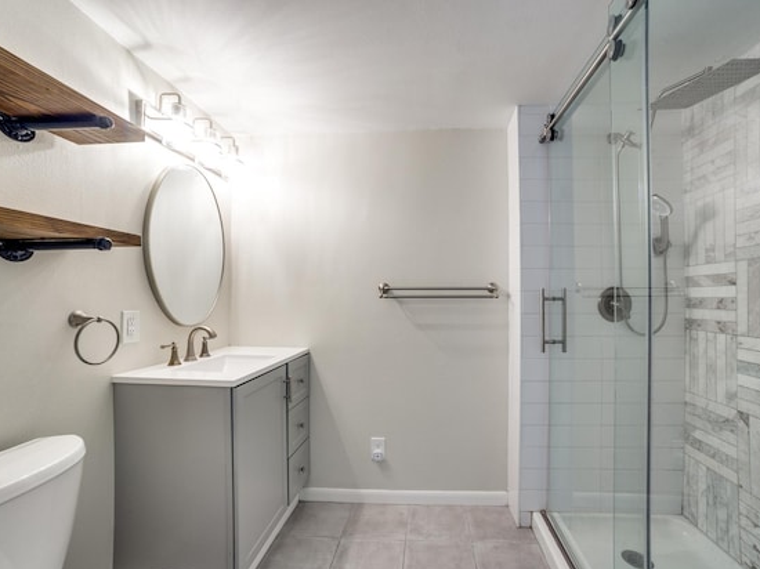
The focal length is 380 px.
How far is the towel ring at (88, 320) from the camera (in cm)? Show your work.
Endpoints: (94, 316), (94, 366)
Actual size ≈ 16.3 cm
Size in the image = 366 − 316 = 50 px
Depth = focal length × actual size ÷ size in the image = 380 × 16.3 ÷ 50 = 123.9 cm
